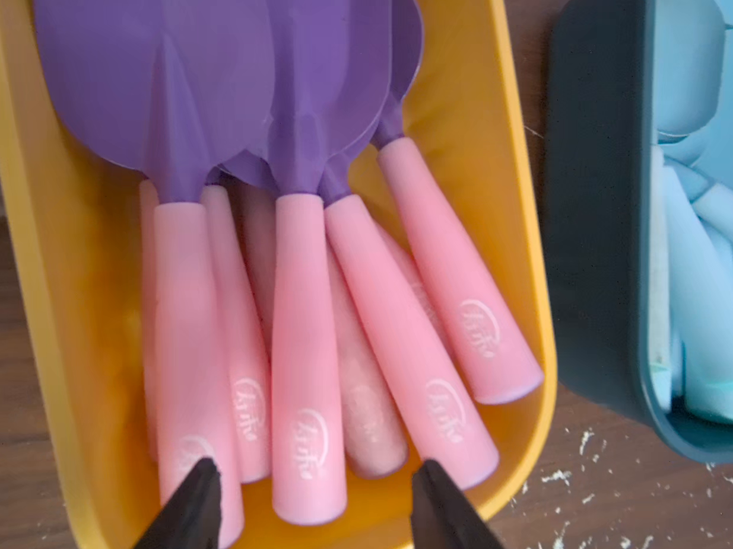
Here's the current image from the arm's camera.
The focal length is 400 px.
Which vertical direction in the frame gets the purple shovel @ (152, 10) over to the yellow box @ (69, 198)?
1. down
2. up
1

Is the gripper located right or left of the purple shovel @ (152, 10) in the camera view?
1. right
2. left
1

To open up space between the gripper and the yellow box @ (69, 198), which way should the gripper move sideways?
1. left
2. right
2

